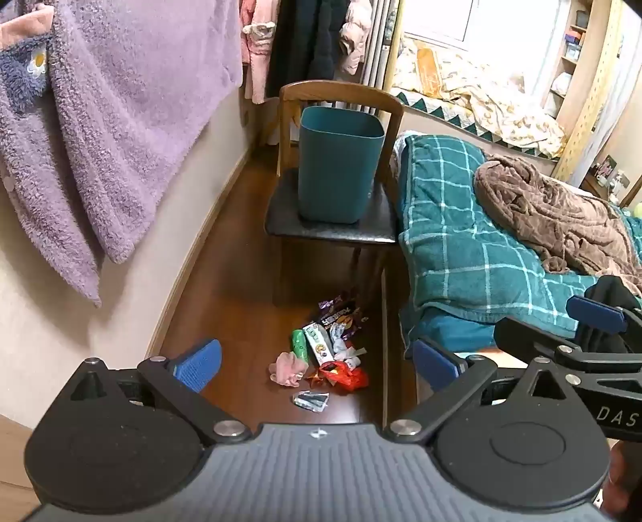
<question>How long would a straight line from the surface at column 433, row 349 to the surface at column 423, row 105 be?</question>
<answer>roughly 2.06 meters</answer>
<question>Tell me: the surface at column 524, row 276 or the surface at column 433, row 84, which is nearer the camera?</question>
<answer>the surface at column 524, row 276</answer>
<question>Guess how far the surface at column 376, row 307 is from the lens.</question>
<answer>roughly 1.21 meters</answer>
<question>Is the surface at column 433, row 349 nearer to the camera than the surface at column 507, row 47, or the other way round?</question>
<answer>the surface at column 433, row 349</answer>
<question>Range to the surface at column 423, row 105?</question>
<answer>roughly 1.71 meters</answer>
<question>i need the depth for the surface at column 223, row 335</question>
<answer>roughly 1.10 meters</answer>
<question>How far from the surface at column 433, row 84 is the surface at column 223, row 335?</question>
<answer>roughly 2.00 meters</answer>
